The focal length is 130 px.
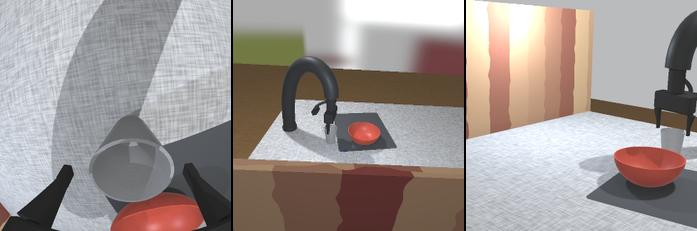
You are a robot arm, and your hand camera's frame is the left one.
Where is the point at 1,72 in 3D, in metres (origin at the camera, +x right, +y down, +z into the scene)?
(-0.236, -0.085, 0.194)

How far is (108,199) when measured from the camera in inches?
9.71

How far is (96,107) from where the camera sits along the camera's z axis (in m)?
0.19

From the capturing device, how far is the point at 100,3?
0.15m

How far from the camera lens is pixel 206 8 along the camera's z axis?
130 mm

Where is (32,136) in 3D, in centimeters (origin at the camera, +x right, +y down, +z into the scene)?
(-16.0, 4.0, 22.2)

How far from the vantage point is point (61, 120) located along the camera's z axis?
0.20m

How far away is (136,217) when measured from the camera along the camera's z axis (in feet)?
0.81

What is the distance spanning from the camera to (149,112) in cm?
18.8

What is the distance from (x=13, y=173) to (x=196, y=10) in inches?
20.95

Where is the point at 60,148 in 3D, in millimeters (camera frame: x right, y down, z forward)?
(-99, 59, 221)

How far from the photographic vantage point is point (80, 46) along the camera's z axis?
172mm

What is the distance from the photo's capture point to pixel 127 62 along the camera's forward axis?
0.17m

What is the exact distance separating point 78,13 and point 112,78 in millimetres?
119

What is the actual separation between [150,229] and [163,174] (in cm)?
26.0
